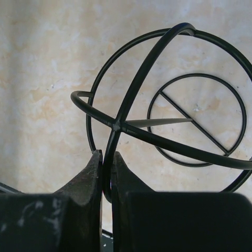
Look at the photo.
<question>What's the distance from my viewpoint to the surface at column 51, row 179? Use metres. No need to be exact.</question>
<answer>0.44 metres</answer>
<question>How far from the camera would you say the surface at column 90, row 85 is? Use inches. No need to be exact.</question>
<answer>15 inches</answer>
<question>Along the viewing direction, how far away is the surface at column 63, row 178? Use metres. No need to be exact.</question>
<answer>0.43 metres</answer>
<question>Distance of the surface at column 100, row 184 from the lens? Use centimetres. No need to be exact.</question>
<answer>9 centimetres</answer>
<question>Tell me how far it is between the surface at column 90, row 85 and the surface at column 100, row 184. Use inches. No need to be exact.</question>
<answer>13 inches</answer>
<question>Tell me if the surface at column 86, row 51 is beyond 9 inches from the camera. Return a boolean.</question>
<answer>True</answer>
